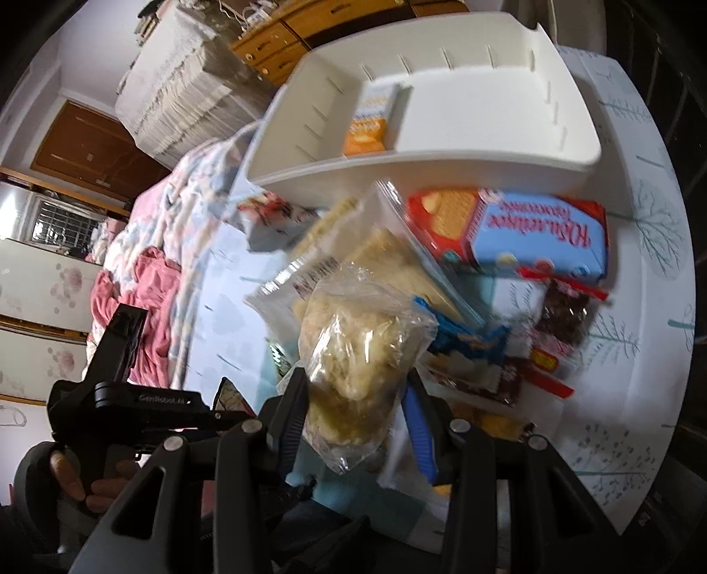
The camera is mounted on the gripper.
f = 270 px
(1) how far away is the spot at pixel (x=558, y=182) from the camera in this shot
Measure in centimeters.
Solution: 12.9 centimeters
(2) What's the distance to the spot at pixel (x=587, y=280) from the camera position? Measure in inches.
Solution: 5.5 inches
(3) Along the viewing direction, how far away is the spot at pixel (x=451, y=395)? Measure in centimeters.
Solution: 17.1 centimeters
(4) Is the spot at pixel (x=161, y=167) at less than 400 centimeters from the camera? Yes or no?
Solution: yes
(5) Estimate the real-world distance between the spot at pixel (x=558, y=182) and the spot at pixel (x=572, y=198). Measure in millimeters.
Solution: 24 millimeters
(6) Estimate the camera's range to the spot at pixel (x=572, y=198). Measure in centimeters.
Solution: 13.8 centimeters
